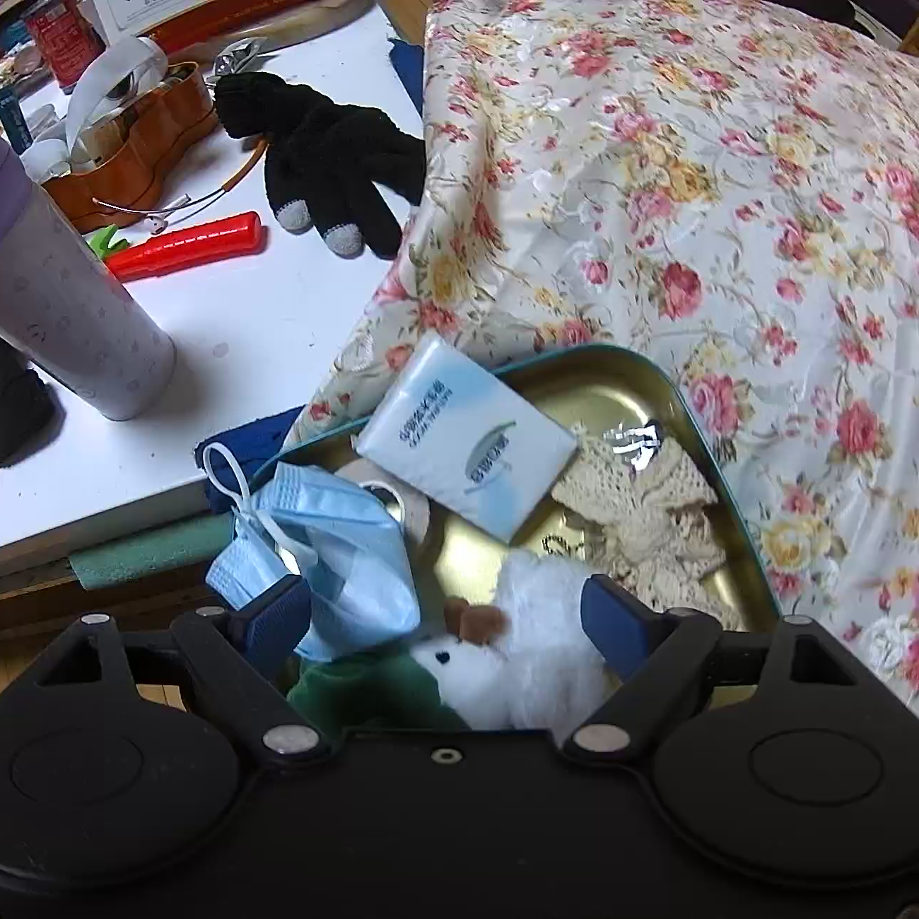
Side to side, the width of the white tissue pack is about 5.0 centimetres.
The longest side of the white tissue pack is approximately 7.2 centimetres.
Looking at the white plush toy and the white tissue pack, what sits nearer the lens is the white plush toy.
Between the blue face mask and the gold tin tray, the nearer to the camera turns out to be the blue face mask.
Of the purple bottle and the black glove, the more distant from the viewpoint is the black glove.
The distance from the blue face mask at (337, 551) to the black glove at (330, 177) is 24.1 centimetres.
